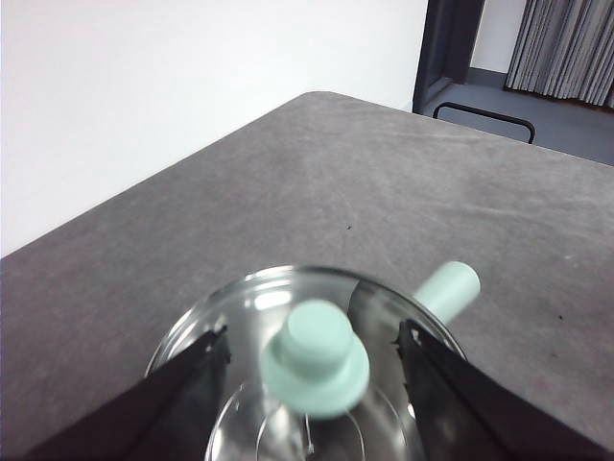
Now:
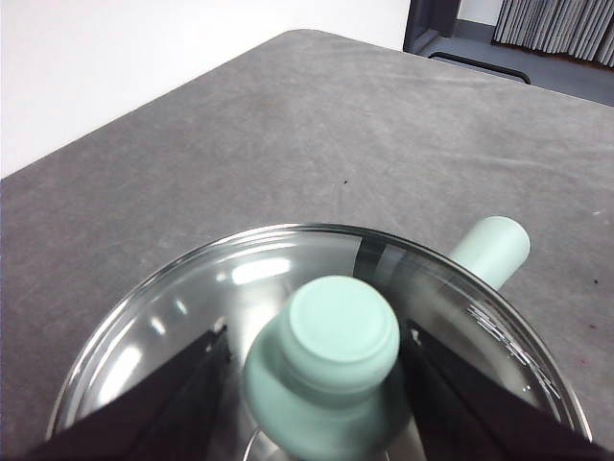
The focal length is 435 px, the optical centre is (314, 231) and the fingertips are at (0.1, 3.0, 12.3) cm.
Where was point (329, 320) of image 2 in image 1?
[311, 327]
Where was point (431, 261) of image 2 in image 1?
[396, 297]
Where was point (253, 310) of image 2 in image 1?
[270, 327]
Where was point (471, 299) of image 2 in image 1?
[424, 325]
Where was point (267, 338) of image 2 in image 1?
[274, 341]
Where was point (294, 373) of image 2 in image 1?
[289, 357]
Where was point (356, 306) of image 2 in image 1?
[328, 319]
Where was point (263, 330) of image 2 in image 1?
[272, 337]
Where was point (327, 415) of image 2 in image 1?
[310, 382]
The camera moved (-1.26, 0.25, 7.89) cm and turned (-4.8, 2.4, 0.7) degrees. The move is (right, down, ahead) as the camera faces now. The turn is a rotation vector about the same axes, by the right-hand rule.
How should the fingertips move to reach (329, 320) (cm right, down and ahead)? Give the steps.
Match in image 1: (311, 327)
Lens distortion: small
With the camera's turn undone = (311, 327) rotated by (4.8, -2.4, -0.7) degrees = (294, 290)
Shift in x = 294 - 329 = -35 px
Pixels from centre = 294 - 314 = -20 px
Depth = (focal length * move right - pixels from centre * move ahead) / shift = (435 * (-1.26) - (-20) * 7.89) / (-35) = (-548.1 - (-157.8)) / (-35) = -390.3 / (-35) = 11.2 cm
Right of the camera = (x - centre x) * depth / focal length = (329 - 314) * 11.2 / 435 = 0.4 cm
Down from the camera = (y - centre y) * depth / focal length = (320 - 231) * 11.2 / 435 = 2.3 cm
From the fingertips = (right, down, depth) - fingertips = (0.4, 2.3, 11.2) - (0.1, 3.0, 12.3) = (0.3, -0.7, -1.1) cm
Would the fingertips close on that exact spot? maybe
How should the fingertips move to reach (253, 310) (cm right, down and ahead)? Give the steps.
Match in image 1: (270, 327)
Lens distortion: small
With the camera's turn undone = (270, 327) rotated by (4.8, -2.4, -0.7) degrees = (253, 290)
Shift in y = 290 - 310 = -20 px
Pixels from centre = 290 - 231 = 59 px
Depth = (focal length * move down - pixels from centre * move ahead) / shift = (435 * 0.25 - 59 * 7.89) / (-20) = (108.75 - 465.51) / (-20) = -356.76 / (-20) = 17.8 cm
Right of the camera = (x - centre x) * depth / focal length = (253 - 314) * 17.8 / 435 = -2.5 cm
Down from the camera = (y - centre y) * depth / focal length = (310 - 231) * 17.8 / 435 = 3.2 cm
From the fingertips = (right, down, depth) - fingertips = (-2.5, 3.2, 17.8) - (0.1, 3.0, 12.3) = (-2.6, 0.2, 5.5) cm
Would the fingertips close on that exact spot? no
